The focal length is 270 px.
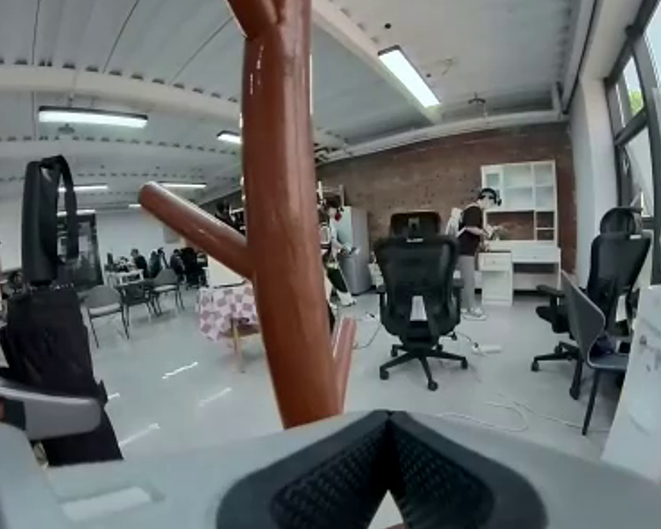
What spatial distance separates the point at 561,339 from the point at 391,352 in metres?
1.540

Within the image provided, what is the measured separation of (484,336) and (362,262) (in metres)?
2.536

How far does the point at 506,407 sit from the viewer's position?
1207mm

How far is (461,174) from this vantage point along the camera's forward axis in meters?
3.572

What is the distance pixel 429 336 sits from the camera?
1.560 m

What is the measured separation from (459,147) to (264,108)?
167.74 inches

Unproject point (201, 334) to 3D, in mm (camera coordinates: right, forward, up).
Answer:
(-1623, 3304, -840)

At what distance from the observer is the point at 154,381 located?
2192mm

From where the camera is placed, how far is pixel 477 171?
11.188 ft

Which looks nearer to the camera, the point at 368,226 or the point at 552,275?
the point at 552,275

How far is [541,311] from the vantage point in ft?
4.742

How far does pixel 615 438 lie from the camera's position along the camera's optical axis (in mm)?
534

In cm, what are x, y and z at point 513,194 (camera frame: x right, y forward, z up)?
(238.3, 303.6, 98.2)

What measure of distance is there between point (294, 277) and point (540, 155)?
13.673 feet

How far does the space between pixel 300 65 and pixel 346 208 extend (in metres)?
4.319

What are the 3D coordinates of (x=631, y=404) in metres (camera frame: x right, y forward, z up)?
(0.966, 0.483, -0.469)

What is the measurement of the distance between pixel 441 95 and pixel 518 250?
2.296m

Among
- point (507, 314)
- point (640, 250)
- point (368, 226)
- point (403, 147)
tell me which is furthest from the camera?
point (368, 226)

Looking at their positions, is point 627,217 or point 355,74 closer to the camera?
point 627,217

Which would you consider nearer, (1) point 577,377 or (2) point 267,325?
(2) point 267,325

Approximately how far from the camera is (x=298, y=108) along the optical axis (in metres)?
0.106

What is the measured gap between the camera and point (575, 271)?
8.768 ft

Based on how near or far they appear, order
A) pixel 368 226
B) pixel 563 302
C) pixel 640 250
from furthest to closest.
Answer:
1. pixel 368 226
2. pixel 563 302
3. pixel 640 250
